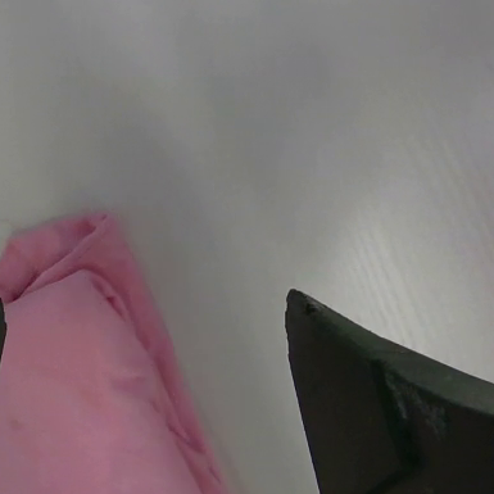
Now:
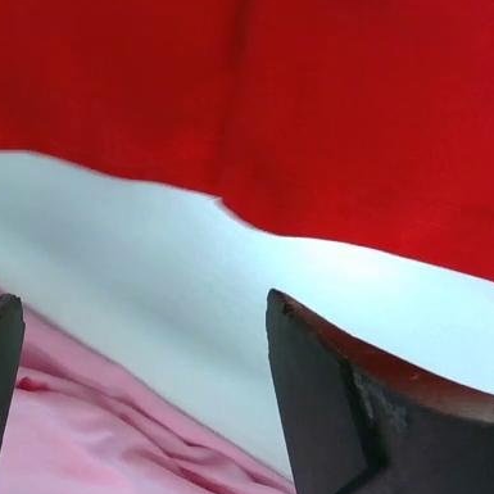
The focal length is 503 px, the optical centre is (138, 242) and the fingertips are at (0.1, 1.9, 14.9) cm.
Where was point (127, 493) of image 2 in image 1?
[111, 437]
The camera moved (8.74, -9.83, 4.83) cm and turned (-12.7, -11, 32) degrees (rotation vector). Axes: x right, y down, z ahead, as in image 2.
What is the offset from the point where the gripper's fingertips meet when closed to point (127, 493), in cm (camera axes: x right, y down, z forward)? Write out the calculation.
In image 1: (111, 437)
Lens distortion: small
With the camera's turn undone = (111, 437) rotated by (12.7, 11, -32) degrees = (277, 285)
Parallax in y = 285 − 493 = -208 px
Pixels from centre = 285 − 242 = 43 px
Depth = (focal length × move down − pixels from centre × move ahead) / parallax = (503 × (-9.83) − 43 × 4.83) / (-208) = (-4944.49 − 207.69) / (-208) = -5152.18 / (-208) = 24.8 cm
Right of the camera = (x − centre x) × depth / focal length = (127 − 138) × 24.8 / 503 = -0.5 cm
Down from the camera = (y − centre y) × depth / focal length = (493 − 242) × 24.8 / 503 = 12.4 cm
From the fingertips = (right, down, depth) − fingertips = (-0.5, 12.4, 24.8) − (0.1, 1.9, 14.9) = (-0.6, 10.5, 9.9) cm
Between the fingers? no
